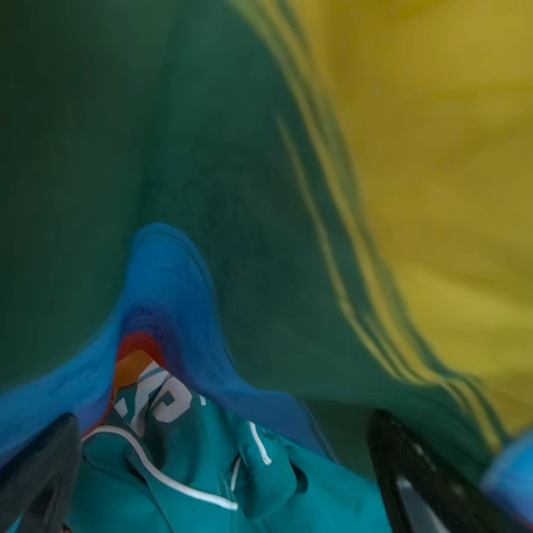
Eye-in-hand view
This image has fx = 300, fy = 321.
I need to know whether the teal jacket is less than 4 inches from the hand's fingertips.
No.
